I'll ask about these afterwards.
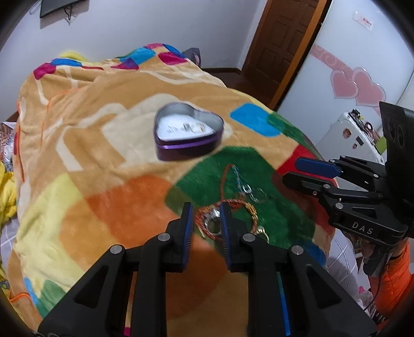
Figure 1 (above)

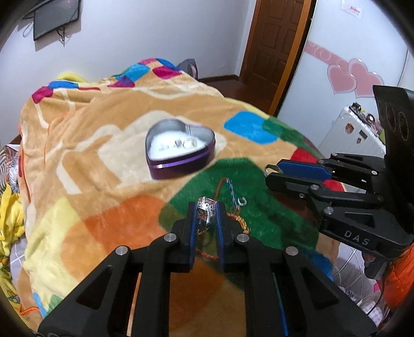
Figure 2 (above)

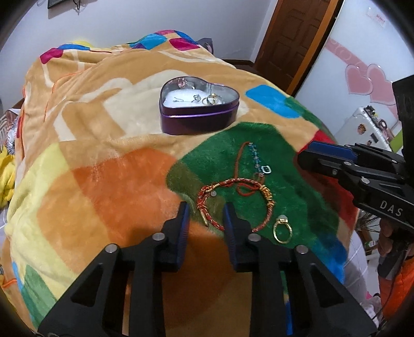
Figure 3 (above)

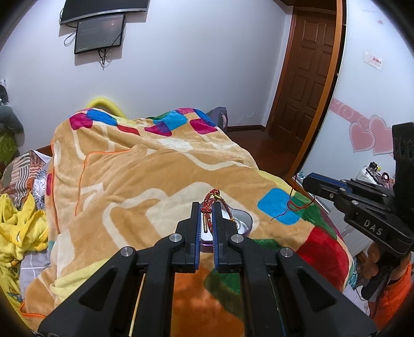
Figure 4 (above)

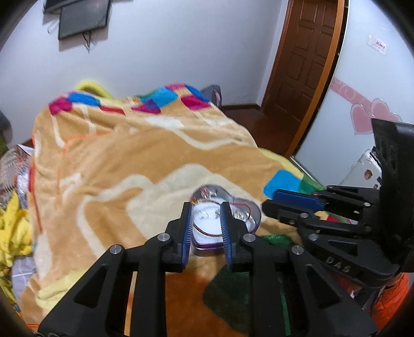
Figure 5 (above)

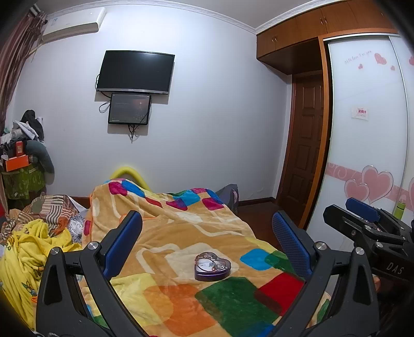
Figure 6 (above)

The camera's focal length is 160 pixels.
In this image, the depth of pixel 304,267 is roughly 2.5 in.
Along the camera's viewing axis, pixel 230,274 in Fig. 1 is 4.8 in out.
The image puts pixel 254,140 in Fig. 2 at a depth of 10.3 in.
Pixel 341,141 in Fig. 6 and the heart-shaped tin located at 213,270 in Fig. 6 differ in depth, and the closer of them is the heart-shaped tin located at 213,270 in Fig. 6.
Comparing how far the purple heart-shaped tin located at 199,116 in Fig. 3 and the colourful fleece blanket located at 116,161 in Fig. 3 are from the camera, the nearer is the colourful fleece blanket.
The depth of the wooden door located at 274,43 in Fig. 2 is 51.4 in.
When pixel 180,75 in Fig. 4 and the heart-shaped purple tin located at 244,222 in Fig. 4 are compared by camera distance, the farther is pixel 180,75 in Fig. 4.
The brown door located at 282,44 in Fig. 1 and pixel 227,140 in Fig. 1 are 74.5 in apart.
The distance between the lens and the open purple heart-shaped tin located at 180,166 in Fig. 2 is 7.6 in.
